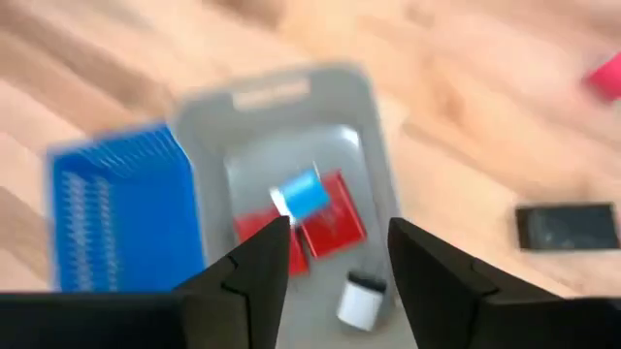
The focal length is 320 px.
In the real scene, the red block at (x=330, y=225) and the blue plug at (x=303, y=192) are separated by 41 mm, point to point.
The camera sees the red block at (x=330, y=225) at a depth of 241 mm.
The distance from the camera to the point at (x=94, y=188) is 275 mm.
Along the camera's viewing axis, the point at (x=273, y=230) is 92 mm out.
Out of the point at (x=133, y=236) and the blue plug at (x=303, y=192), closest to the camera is the blue plug at (x=303, y=192).
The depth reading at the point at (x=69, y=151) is 247 mm.
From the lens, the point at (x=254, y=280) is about 63 mm away.
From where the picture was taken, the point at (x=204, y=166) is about 246 mm away.
